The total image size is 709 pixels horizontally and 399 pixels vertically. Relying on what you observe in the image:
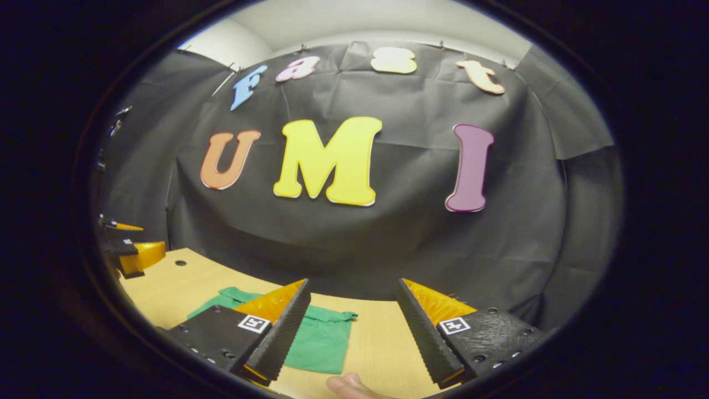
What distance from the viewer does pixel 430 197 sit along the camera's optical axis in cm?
46.2

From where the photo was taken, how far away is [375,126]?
1.635ft

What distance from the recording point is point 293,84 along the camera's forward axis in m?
0.572

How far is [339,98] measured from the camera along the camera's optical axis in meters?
0.528

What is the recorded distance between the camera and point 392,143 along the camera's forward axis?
0.485 m

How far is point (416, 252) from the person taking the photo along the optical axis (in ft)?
1.618

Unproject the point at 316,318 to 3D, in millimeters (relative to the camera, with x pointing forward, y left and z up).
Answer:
(372, 106, -343)

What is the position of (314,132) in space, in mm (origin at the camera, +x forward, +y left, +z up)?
(534, 138, 273)

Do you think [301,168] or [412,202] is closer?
[412,202]

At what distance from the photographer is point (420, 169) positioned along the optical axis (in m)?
0.463

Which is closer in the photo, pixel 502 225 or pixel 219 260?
pixel 502 225

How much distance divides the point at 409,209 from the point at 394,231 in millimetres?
84

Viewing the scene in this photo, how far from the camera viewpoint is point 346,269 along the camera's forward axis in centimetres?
52.8

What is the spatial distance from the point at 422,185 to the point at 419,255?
238 millimetres

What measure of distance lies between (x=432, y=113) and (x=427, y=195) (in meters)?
0.315

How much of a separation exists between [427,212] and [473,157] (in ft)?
0.784

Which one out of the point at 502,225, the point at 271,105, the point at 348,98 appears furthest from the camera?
the point at 271,105
